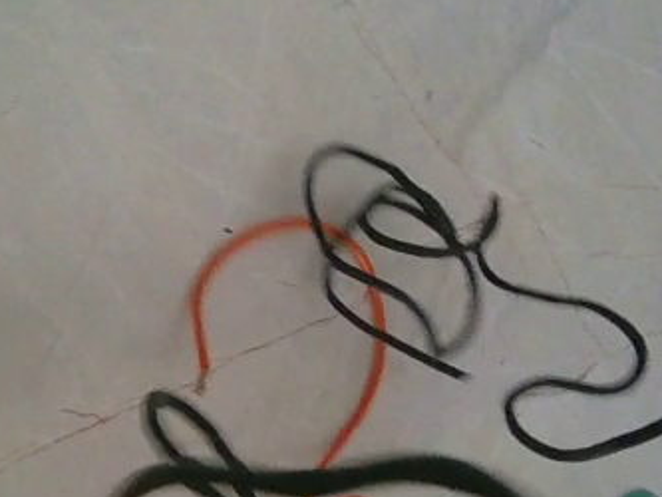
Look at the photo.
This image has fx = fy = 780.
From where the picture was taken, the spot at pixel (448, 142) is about 17.3cm away.
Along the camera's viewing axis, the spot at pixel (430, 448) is 17.8cm out.
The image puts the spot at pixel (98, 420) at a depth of 13.2cm.
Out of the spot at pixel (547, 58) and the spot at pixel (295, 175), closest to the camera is the spot at pixel (295, 175).
